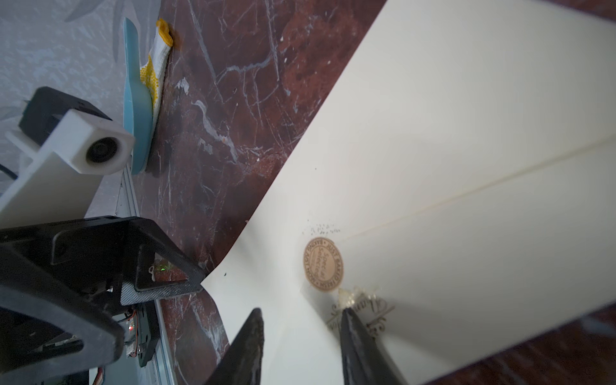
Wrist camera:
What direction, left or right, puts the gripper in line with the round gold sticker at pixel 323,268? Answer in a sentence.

In this image, the round gold sticker at pixel 323,268 sits on the gripper's right.

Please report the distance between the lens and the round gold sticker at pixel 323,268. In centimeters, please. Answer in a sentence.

The camera sees the round gold sticker at pixel 323,268 at a depth of 10.7 centimetres.

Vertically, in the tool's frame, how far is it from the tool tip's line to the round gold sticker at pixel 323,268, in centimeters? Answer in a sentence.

The gripper's vertical error to the round gold sticker at pixel 323,268, expressed in its own frame, is 0.9 centimetres up.

